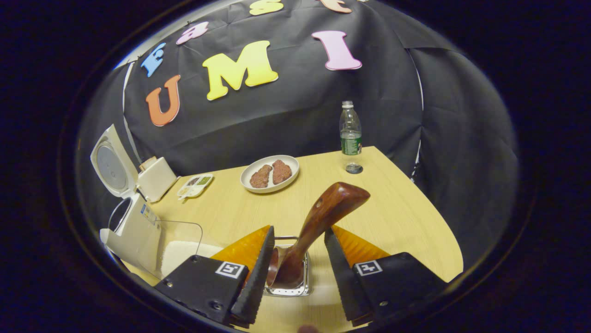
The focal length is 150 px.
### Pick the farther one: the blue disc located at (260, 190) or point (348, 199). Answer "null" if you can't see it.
null

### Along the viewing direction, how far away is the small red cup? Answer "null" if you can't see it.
null

### Locate the brown wooden spoon with one point. Answer "null" if you can't see it.
(323, 217)

